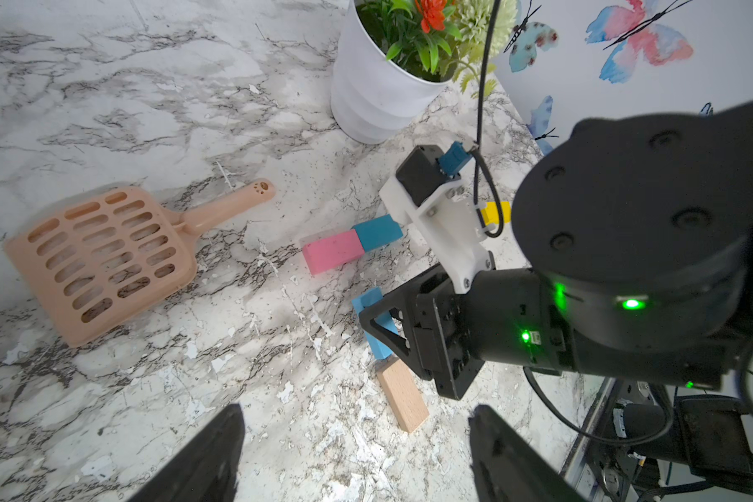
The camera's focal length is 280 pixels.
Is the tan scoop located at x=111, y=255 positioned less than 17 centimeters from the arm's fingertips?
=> Nope.
